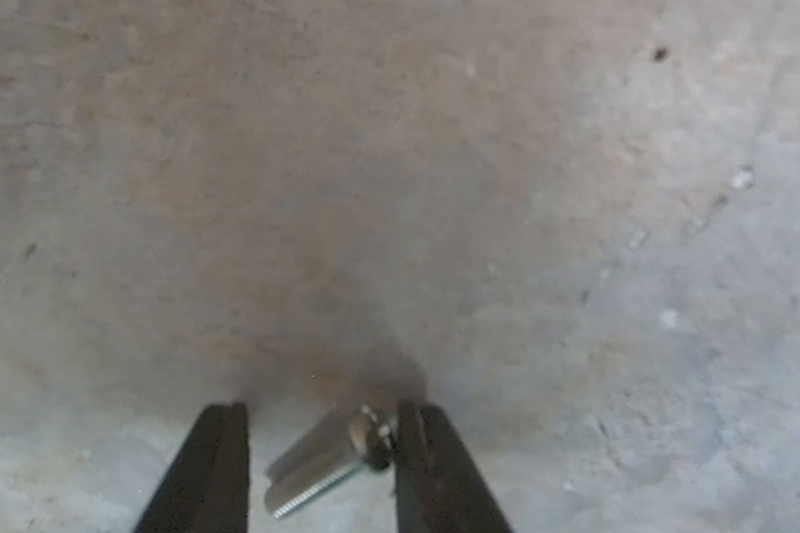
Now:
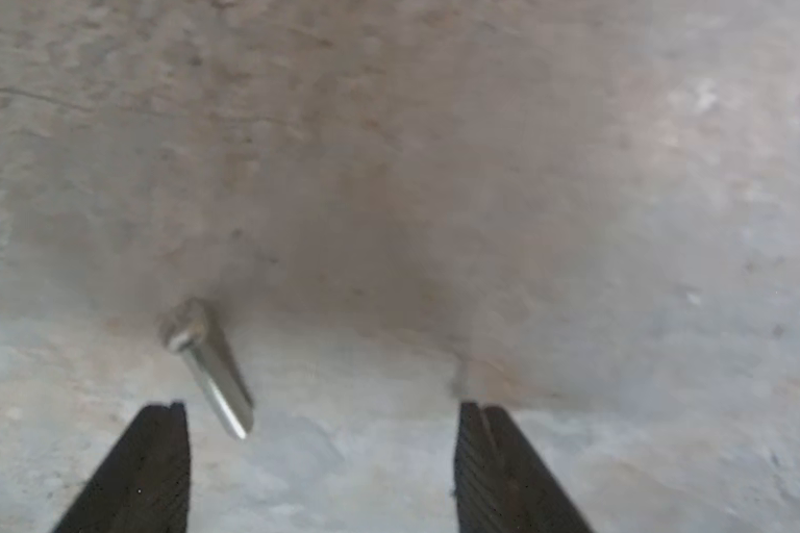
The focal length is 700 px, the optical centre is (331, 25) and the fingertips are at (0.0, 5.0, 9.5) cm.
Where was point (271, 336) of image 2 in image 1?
[84, 354]
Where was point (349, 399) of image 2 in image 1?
[175, 412]
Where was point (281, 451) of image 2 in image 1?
[117, 476]
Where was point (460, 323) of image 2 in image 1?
[271, 320]
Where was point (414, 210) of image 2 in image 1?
[204, 206]
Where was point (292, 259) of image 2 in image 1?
[91, 271]
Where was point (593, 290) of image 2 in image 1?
[395, 272]
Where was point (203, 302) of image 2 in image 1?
[9, 326]
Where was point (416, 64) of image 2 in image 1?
[179, 50]
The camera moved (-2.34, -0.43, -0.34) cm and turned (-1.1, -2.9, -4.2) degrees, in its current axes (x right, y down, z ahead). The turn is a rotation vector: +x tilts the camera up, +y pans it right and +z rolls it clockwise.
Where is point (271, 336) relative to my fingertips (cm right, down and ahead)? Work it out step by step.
Same point in image 1: (84, 354)
Lens distortion: small
Without the rotation = (84, 354) rotated by (1.1, 2.9, 4.2) degrees = (103, 315)
Parallax in x = 103 - 271 = -168 px
Pixels from centre = 103 - 331 = -228 px
Depth = (focal length * move right - pixels from centre * move ahead) / parallax = (700 * (-2.34) - (-228) * (-0.34)) / (-168) = (-1638 - 77.52) / (-168) = -1715.52 / (-168) = 10.2 cm
Right of the camera ≈ -0.9 cm
Down from the camera ≈ 4.2 cm
Offset = (right, down, depth) - fingertips = (-0.9, 4.2, 10.2) - (0.0, 5.0, 9.5) = (-0.9, -0.8, 0.7) cm
Between the fingers? maybe
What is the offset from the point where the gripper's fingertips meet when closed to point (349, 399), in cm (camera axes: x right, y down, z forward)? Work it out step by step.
Same point in image 1: (175, 412)
Lens distortion: small
Without the rotation = (175, 412) rotated by (1.1, 2.9, 4.2) degrees = (186, 380)
Parallax in x = 186 - 349 = -163 px
Pixels from centre = 186 - 331 = -145 px
Depth = (focal length * move right - pixels from centre * move ahead) / parallax = (700 * (-2.34) - (-145) * (-0.34)) / (-163) = (-1638 - 49.3) / (-163) = -1687.3 / (-163) = 10.4 cm
Right of the camera ≈ 0.3 cm
Down from the camera ≈ 5.2 cm
Offset = (right, down, depth) - fingertips = (0.3, 5.2, 10.4) - (0.0, 5.0, 9.5) = (0.3, 0.2, 0.9) cm
Between the fingers? maybe
